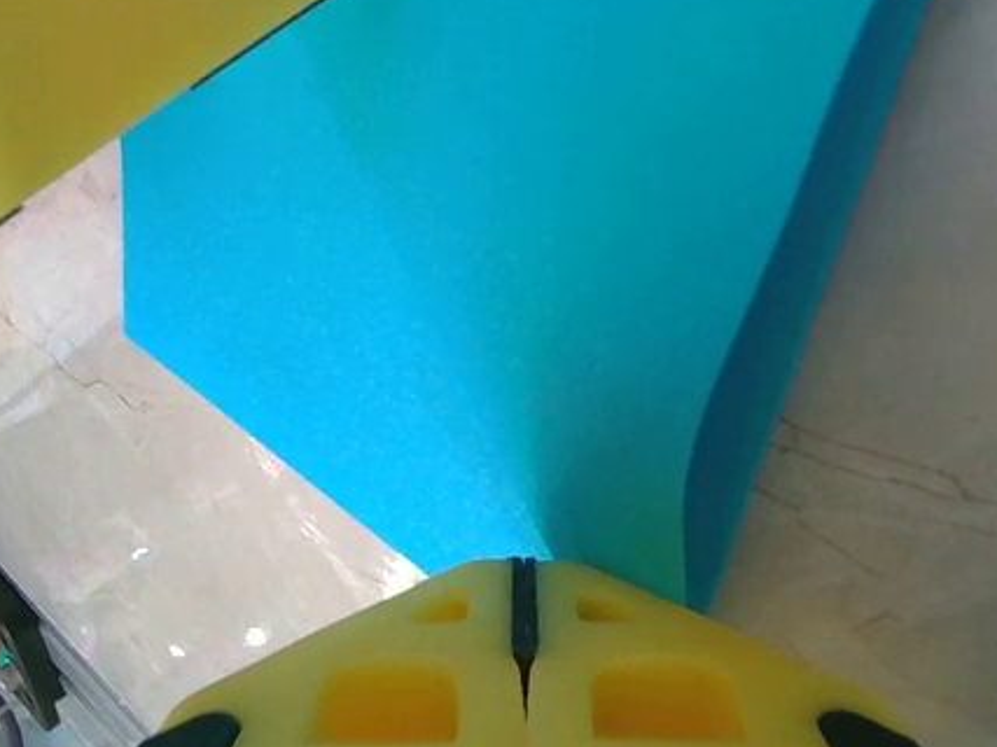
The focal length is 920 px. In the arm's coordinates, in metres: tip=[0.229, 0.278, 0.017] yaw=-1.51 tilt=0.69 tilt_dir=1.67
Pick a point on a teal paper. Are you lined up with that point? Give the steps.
Teal paper: at (489, 241)
Spot straight below the gripper: (564, 575)
Offset right in the picture ≈ -0.010 m
Offset up in the picture ≈ 0.037 m
Picture right, in the arm's axes = (cos(yaw), sin(yaw)) = (cos(-1.51), sin(-1.51)) = (0.061, -0.998)
Picture up, in the arm's axes = (-sin(yaw), cos(yaw)) = (0.998, 0.061)
Move = offset right × picture right + offset up × picture up = -0.010 × (0.061, -0.998) + 0.037 × (0.998, 0.061) = (0.036, 0.012) m
New position = tip + move = (0.229, 0.278) + (0.036, 0.012) = (0.265, 0.290) m
Length of the move = √(0.036² + 0.012²) = 0.038 m
Lined up (within 0.02 m)? 0.038 ≥ 0.02, so no
